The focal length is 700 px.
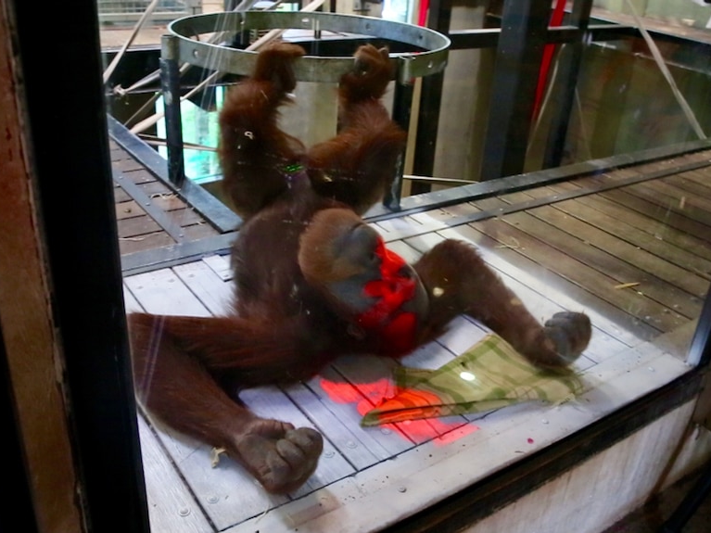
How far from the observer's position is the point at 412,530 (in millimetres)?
821

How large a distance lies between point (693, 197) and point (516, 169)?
1.66ft

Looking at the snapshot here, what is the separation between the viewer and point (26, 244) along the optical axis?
45 cm

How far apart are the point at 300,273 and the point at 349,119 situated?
1.11ft

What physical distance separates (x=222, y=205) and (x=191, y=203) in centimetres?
8

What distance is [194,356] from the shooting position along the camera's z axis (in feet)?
3.04

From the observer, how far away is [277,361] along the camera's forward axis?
99 centimetres

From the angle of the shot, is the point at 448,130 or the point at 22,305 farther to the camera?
the point at 448,130

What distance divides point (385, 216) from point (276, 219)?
1.32ft

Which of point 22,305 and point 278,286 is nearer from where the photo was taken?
point 22,305

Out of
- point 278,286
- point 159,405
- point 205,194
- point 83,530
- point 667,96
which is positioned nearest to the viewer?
point 83,530

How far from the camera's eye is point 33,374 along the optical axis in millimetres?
489

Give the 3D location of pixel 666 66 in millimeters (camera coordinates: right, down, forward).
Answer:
(731, -472, 1655)

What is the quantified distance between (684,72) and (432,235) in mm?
718

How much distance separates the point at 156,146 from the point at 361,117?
1.40ft

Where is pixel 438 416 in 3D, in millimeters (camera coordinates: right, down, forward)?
(118, 214, 1005)

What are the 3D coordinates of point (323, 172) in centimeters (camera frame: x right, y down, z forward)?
(-5, -15, 113)

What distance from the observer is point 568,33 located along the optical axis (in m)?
1.94

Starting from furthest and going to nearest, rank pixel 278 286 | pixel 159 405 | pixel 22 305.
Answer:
pixel 278 286 > pixel 159 405 > pixel 22 305

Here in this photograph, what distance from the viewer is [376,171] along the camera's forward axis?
1260 millimetres

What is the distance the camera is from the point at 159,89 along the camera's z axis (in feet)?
2.93

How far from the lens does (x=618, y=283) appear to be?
4.71ft

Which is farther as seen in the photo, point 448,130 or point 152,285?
point 448,130
